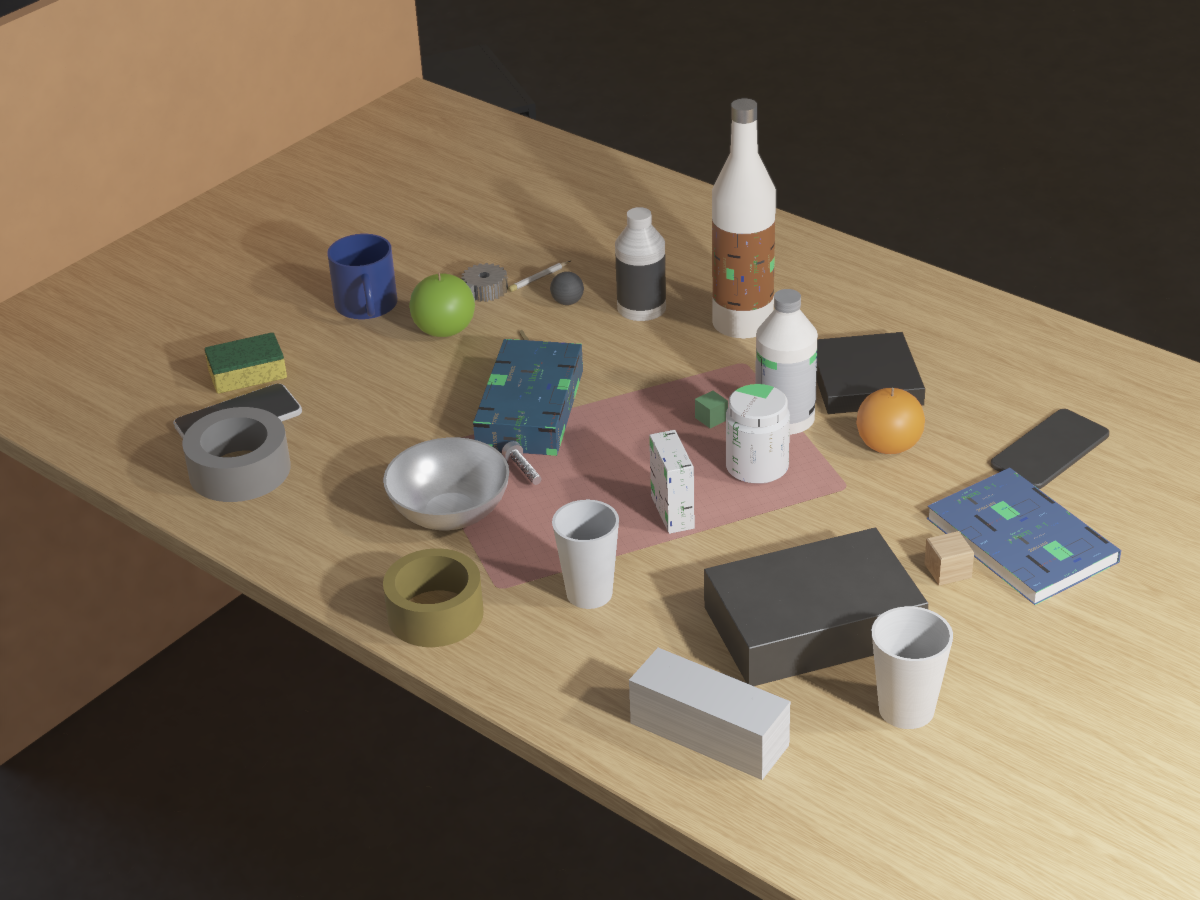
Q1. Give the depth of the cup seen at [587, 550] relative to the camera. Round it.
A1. 2.0 meters.

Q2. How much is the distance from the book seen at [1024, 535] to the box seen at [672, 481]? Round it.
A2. 0.4 meters.

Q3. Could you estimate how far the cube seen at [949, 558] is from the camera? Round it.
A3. 2.1 meters.

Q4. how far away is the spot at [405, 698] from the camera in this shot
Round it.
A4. 3.0 meters.

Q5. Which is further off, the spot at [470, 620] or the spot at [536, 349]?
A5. The spot at [536, 349].

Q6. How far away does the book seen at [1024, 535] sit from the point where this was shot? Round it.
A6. 2.1 meters.

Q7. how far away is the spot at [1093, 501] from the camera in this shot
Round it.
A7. 2.2 meters.

